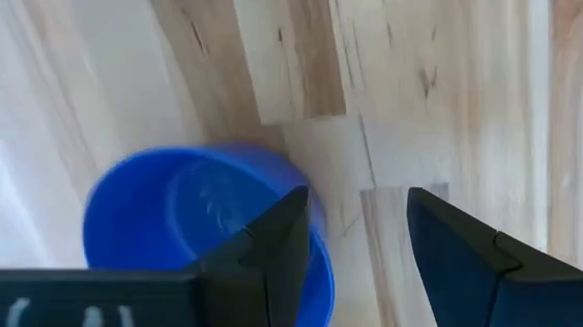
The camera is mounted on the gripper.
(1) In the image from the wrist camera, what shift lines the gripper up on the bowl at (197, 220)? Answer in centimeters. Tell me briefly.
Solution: About 9.0 centimeters to the left and 5.1 centimeters down.
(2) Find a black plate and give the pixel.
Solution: The camera can't see the black plate from here.
